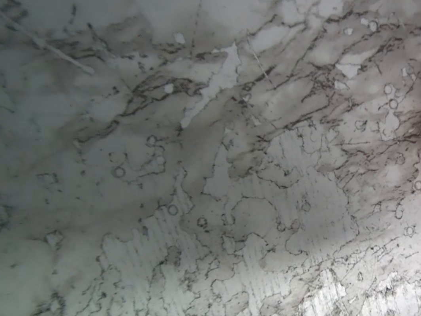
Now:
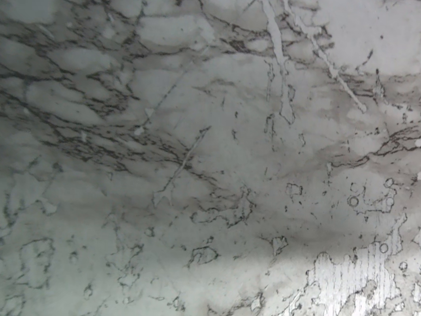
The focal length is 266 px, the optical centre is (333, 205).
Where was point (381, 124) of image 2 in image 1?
[117, 82]
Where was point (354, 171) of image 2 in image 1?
[107, 140]
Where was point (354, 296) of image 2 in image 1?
[159, 268]
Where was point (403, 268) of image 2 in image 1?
[203, 224]
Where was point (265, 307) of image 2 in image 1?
[66, 306]
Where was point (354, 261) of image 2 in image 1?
[144, 232]
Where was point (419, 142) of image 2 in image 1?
[168, 88]
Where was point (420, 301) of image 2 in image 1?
[235, 252]
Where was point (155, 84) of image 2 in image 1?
out of view
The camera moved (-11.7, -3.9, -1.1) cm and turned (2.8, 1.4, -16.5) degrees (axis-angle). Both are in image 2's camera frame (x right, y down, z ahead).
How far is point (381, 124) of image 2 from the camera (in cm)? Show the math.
In image 1: (117, 82)
Lens distortion: small, but non-square pixels can throw off triangulation
Depth ≈ 14.4 cm
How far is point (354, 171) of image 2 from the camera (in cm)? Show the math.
In image 1: (107, 140)
Lens distortion: small
Corrected for the turn = (107, 140) rotated by (-2.8, -1.4, 16.5) degrees = (126, 90)
Parallax in x = 126 - 354 = -228 px
Pixels from centre = 126 - 333 = -207 px
Depth = (focal length · move right - pixels from centre · move ahead) / parallax = (266 · (-11.7) - (-207) · (-1.1)) / (-228) = (-3112.2 - 227.7) / (-228) = -3339.9 / (-228) = 14.6 cm
